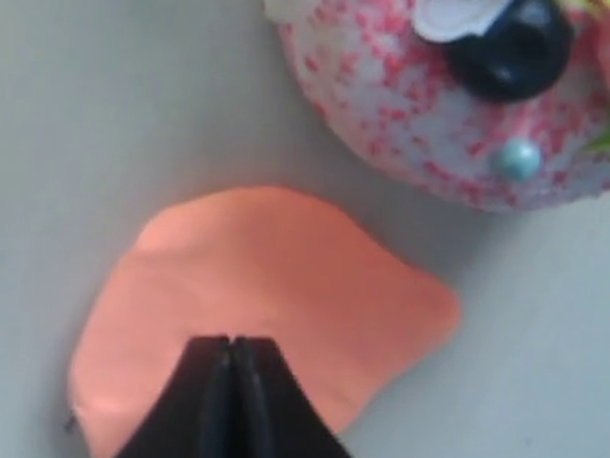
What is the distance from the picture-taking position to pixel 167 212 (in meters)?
0.132

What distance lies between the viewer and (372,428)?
0.161m

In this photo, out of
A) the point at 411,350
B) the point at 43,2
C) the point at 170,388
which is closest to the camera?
the point at 170,388

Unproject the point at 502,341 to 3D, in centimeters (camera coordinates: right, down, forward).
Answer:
(3.9, 2.2, 16.2)

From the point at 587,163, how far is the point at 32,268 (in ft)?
0.307

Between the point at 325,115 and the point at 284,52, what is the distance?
0.085 ft

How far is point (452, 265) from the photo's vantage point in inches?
6.10

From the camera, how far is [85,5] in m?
0.127

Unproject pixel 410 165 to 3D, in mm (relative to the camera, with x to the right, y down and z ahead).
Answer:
(15, -9, 111)

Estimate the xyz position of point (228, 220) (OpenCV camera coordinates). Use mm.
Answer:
(-13, -1, 134)

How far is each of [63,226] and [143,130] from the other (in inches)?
0.89

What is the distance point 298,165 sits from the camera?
0.468 ft

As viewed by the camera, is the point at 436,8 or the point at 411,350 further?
the point at 411,350

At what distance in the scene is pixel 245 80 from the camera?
136 mm

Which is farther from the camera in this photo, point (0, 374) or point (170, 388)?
point (0, 374)

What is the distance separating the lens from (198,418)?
0.090m

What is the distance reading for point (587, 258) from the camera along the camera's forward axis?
16.1 cm

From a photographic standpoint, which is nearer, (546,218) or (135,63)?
(135,63)

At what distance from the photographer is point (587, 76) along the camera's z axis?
10.6cm

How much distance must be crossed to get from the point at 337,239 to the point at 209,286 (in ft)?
0.080

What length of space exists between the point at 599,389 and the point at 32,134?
12.5 cm

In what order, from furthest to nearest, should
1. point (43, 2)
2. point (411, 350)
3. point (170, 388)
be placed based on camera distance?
point (411, 350), point (43, 2), point (170, 388)

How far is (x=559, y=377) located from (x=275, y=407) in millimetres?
92
